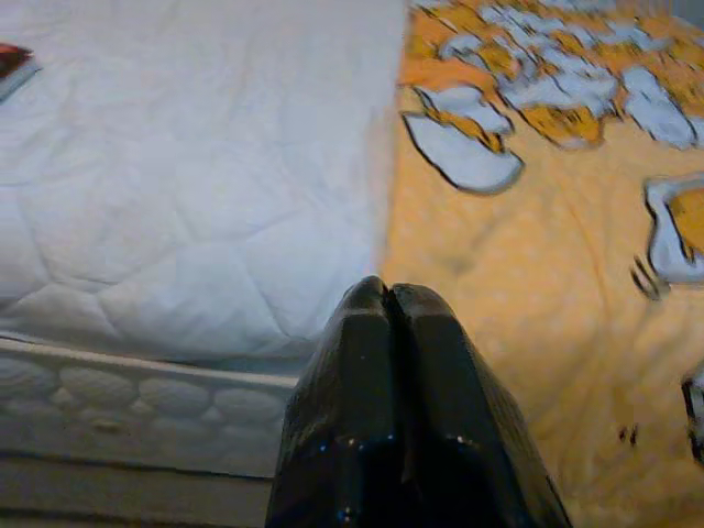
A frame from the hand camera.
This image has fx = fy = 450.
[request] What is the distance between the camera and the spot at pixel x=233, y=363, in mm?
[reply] 387 mm
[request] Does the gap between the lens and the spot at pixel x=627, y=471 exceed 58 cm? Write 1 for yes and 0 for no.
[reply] 0
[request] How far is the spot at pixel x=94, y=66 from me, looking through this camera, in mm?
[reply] 511 mm
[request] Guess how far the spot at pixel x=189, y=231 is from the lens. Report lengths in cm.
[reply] 39.1 cm
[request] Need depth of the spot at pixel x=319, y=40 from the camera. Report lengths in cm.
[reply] 67.0 cm
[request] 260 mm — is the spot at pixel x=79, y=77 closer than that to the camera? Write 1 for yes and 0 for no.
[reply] 0
